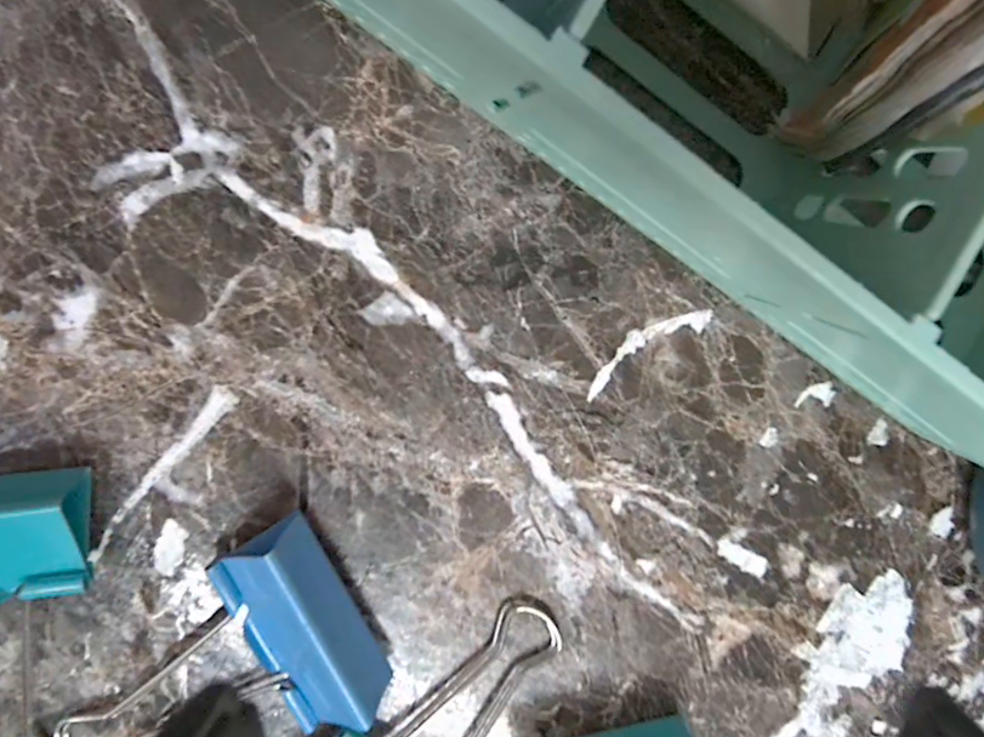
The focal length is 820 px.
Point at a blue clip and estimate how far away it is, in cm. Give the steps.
Pixel: (310, 635)
Endpoints: (253, 540), (367, 730)
Size in the image = √((367 - 253)² + (730 - 540)²) = 222 px
Physical size ≈ 5.4 cm
Distance = focal length × physical size / size in the image = 820 × 5.4 / 222 = 19.9 cm
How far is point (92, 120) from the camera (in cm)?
19.6
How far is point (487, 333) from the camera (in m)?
0.222
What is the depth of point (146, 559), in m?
0.210
